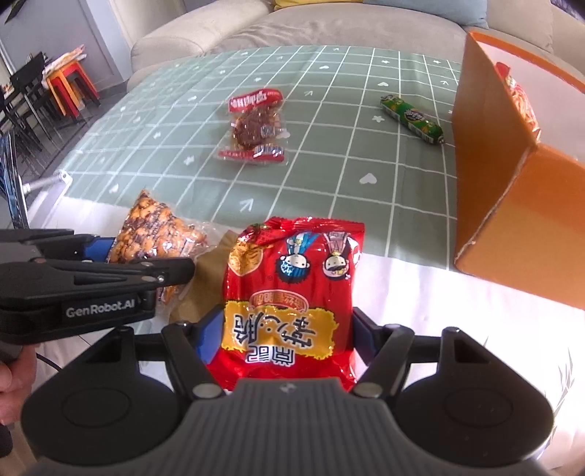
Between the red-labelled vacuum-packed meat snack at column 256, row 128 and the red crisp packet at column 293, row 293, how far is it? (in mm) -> 201 millimeters
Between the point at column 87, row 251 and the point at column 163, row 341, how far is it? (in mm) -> 134 millimeters
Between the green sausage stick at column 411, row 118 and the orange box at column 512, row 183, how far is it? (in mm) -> 174 millimeters
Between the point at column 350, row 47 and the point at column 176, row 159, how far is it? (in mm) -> 385 millimeters
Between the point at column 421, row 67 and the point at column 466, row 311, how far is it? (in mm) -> 392 millimeters
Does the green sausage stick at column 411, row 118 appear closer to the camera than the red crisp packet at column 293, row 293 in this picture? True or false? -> False
